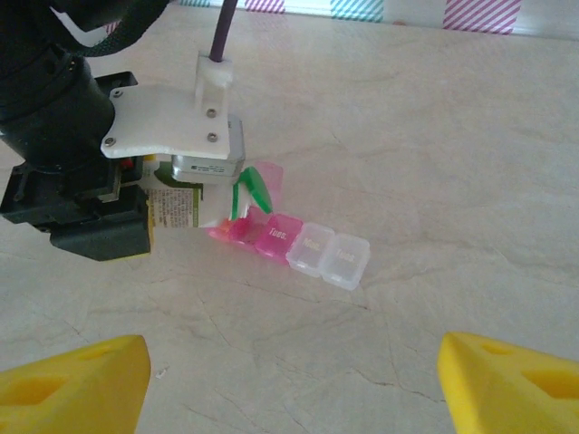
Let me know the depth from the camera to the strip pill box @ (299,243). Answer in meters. 0.286 m
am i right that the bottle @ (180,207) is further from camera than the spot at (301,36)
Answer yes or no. No
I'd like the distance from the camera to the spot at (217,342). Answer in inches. 10.6 in
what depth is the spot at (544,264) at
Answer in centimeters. 26.6 cm
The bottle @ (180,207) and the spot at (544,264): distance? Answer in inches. 10.7 in
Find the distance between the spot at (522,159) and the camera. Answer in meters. 0.330 m
